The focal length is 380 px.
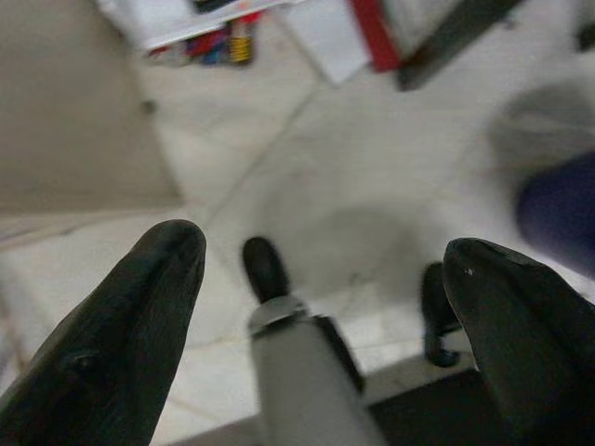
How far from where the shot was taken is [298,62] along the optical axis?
25.13 inches

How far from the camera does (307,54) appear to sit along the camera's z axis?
2.091ft

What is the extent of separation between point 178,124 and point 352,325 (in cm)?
46.5

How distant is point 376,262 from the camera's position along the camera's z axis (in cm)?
68.0

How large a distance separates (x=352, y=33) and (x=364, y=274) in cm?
40.9

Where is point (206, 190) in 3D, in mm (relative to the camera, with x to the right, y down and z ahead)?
(-164, -54, 657)

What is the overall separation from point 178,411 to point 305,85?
61.5cm

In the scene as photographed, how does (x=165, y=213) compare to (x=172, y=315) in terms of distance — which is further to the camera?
(x=165, y=213)

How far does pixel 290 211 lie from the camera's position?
2.195 ft

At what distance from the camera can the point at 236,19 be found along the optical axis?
57.9 cm

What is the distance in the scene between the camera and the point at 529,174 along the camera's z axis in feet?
2.396

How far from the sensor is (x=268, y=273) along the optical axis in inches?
23.94

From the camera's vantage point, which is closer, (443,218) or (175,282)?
(175,282)

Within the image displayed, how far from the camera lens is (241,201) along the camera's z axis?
66.3 centimetres

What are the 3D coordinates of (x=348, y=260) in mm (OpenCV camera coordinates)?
(83, 69, 678)

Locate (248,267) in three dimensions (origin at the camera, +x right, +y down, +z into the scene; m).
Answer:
(-0.087, 0.074, 0.626)

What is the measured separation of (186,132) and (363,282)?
403mm

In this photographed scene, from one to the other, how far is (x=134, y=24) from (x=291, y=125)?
27.4 cm

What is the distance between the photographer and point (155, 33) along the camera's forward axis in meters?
0.542

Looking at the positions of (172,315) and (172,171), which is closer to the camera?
(172,315)

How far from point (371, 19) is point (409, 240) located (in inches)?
14.81
